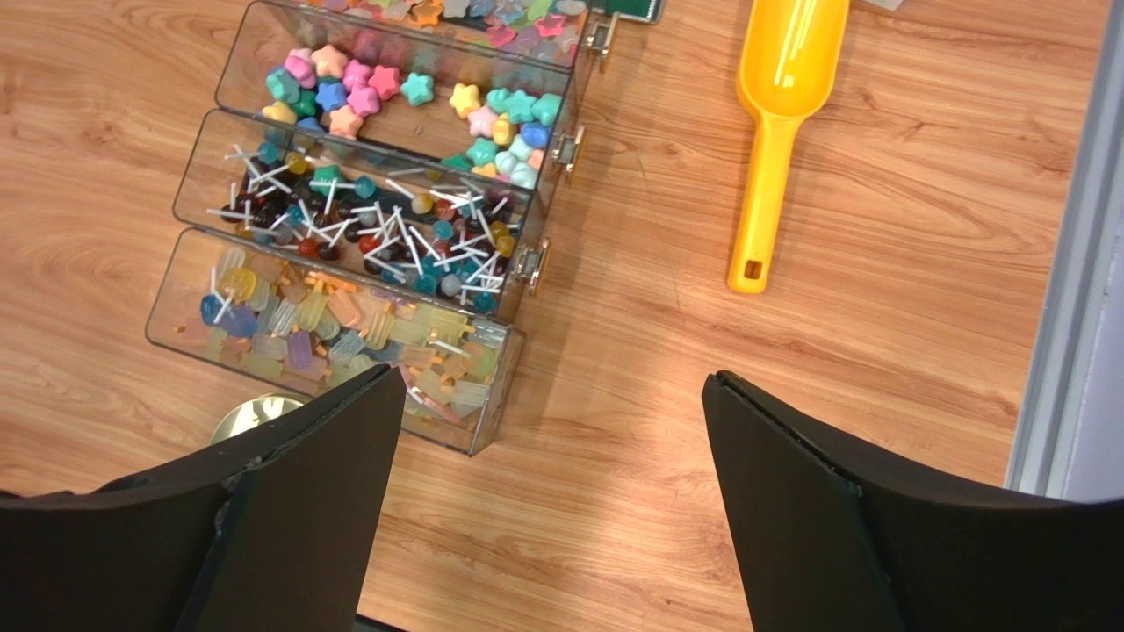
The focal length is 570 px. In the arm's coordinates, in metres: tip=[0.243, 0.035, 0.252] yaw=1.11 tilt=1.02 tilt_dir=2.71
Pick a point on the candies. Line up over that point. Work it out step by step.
Candies: pixel (385, 81)
Spot straight below the gripper: (577, 386)
Error right in the image ~ -0.134 m
Error up in the image ~ 0.218 m
Image right, in the arm's axes = (cos(yaw), sin(yaw)) = (cos(1.11), sin(1.11)) = (0.445, 0.896)
Image up, in the arm's axes = (-sin(yaw), cos(yaw)) = (-0.896, 0.445)
Move = error right * image right + error up * image up = -0.134 * (0.445, 0.896) + 0.218 * (-0.896, 0.445) = (-0.255, -0.023) m
Goal = tip + move = (0.243, 0.035) + (-0.255, -0.023) = (-0.012, 0.012) m
Length of the move = sqrt((-0.255)**2 + (-0.023)**2) = 0.256 m
Lined up already (within 0.02 m)? 0.256 >= 0.02, so no
